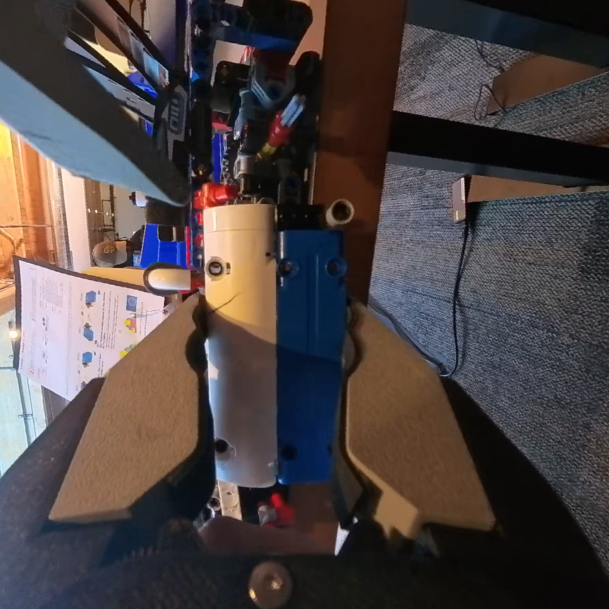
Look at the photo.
Seen from the camera, the spot at pixel [96, 278] lies at a depth of 28 inches.
Along the camera's viewing axis, the spot at pixel [476, 19] is 22 inches out.
In camera coordinates, the spot at pixel [500, 231] has a depth of 36 inches.
From the lens, the spot at pixel [394, 61] is about 6 inches away.
The spot at pixel [267, 492] is at a depth of 7 inches.
The depth of the spot at pixel [608, 343] is 27 inches.
distance from the spot at pixel [96, 278] to the spot at pixel [267, 492] is roughly 28 inches
